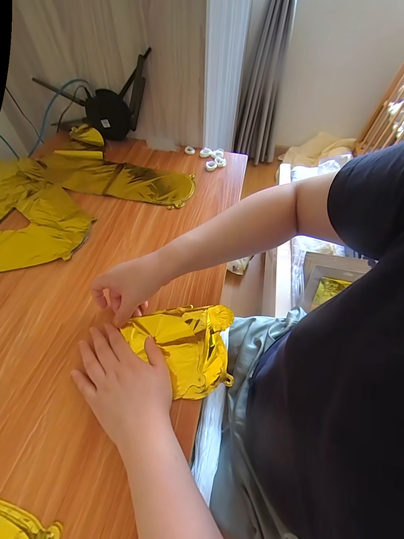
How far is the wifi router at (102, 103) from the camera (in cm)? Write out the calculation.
Edge pixels: (32, 81), (145, 81)
True span ≈ 28.8 cm
Span in pixels = 145 - 32 = 113 px
Focal length ≈ 240 px
Depth = focal length × true span / span in pixels = 240 × 28.8 / 113 = 61.2 cm
